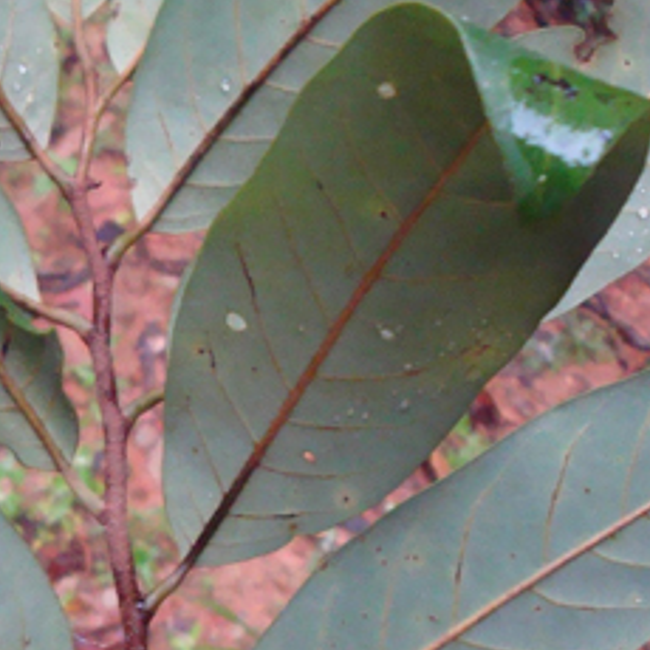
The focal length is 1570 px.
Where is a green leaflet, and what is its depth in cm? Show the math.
Position in the image: (380, 272)
Endpoints: (182, 544), (544, 63)
Apparent size = sqrt((544 - 182)**2 + (544 - 63)**2) = 602 px
Real size ~ 7.0 cm
Depth = focal length * real size / apparent size = 1570 * 7.0 / 602 = 18.3 cm
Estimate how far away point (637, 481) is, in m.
0.217
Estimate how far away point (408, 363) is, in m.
0.191
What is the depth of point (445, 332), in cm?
18.7
